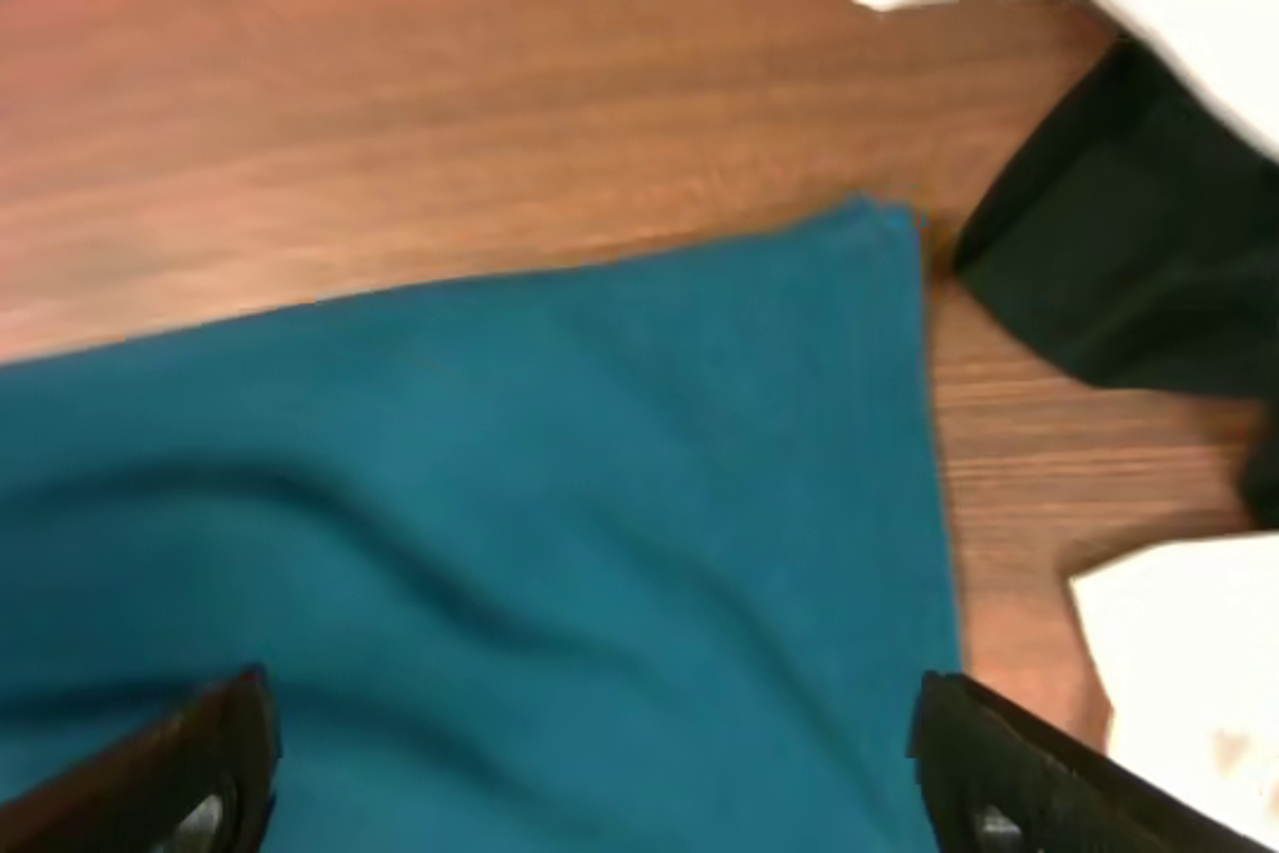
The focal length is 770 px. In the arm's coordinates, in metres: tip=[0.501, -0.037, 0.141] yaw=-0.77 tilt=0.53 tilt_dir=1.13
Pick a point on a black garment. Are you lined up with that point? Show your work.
Black garment: pixel (1126, 240)
Spot straight below the gripper: (700, 566)
Error right in the picture ≈ 0.120 m
Error up in the picture ≈ 0.095 m
Picture right, in the arm's axes = (cos(yaw), sin(yaw)) = (cos(-0.77), sin(-0.77)) = (0.718, -0.696)
Picture up, in the arm's axes = (-sin(yaw), cos(yaw)) = (0.696, 0.718)
Move = error right × picture right + error up × picture up = 0.120 × (0.718, -0.696) + 0.095 × (0.696, 0.718) = (0.152, -0.015) m
Goal = tip + move = (0.501, -0.037) + (0.152, -0.015) = (0.653, -0.052) m
Distance to move = √(0.152² + (-0.015)²) = 0.153 m
Lined up (within 0.02 m)? 0.153 ≥ 0.02, so no
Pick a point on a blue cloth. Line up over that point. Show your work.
Blue cloth: pixel (536, 501)
Spot straight below the gripper: (700, 566)
Error right in the picture ≈ -0.056 m
Error up in the picture ≈ 0.020 m
Picture right, in the arm's axes = (cos(yaw), sin(yaw)) = (cos(-0.77), sin(-0.77)) = (0.718, -0.696)
Picture up, in the arm's axes = (-sin(yaw), cos(yaw)) = (0.696, 0.718)
Move = error right × picture right + error up × picture up = -0.056 × (0.718, -0.696) + 0.020 × (0.696, 0.718) = (-0.026, 0.053) m
Goal = tip + move = (0.501, -0.037) + (-0.026, 0.053) = (0.475, 0.016) m
Distance to move = √((-0.026)² + 0.053²) = 0.059 m
Lined up already (within 0.02 m)? 0.059 ≥ 0.02, so no
